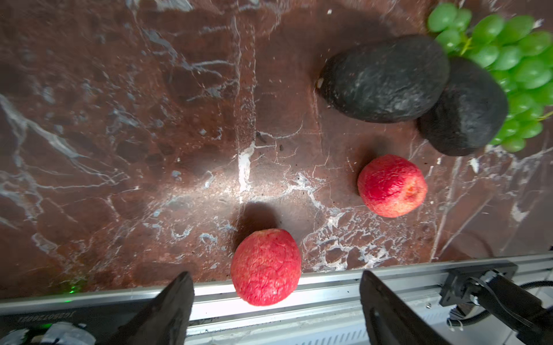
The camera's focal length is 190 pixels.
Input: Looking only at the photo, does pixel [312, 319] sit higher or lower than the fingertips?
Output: lower
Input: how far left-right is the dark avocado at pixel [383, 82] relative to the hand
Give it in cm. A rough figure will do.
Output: 7 centimeters right
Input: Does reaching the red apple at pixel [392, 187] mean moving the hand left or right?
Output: right
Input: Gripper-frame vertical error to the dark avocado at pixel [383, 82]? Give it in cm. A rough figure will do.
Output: 8 centimeters up
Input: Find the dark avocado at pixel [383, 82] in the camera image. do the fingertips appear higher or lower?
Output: lower
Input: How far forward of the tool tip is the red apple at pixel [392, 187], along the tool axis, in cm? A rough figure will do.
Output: 8 centimeters
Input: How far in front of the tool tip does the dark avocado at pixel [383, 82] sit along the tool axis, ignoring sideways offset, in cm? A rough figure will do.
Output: 8 centimeters
